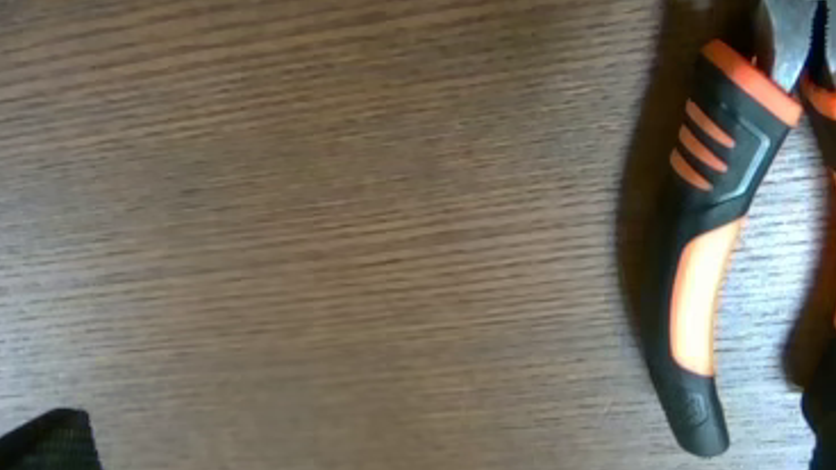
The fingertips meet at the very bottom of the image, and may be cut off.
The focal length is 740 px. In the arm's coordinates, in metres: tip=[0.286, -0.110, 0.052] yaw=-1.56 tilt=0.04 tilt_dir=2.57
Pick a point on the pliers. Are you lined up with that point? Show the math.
Pliers: at (834, 48)
Where the gripper would land: (460, 216)
Error right in the image ≈ 0.059 m
Error up in the image ≈ 0.040 m
Image right, in the arm's axes = (cos(yaw), sin(yaw)) = (cos(-1.56), sin(-1.56)) = (0.011, -1.000)
Image up, in the arm's axes = (-sin(yaw), cos(yaw)) = (1.000, 0.011)
Move = error right × image right + error up × image up = 0.059 × (0.011, -1.000) + 0.040 × (1.000, 0.011) = (0.041, -0.059) m
Target = tip + move = (0.286, -0.110) + (0.041, -0.059) = (0.327, -0.169) m
Distance to move = √(0.041² + (-0.059)²) = 0.072 m
Lined up (within 0.02 m)? 0.072 ≥ 0.02, so no
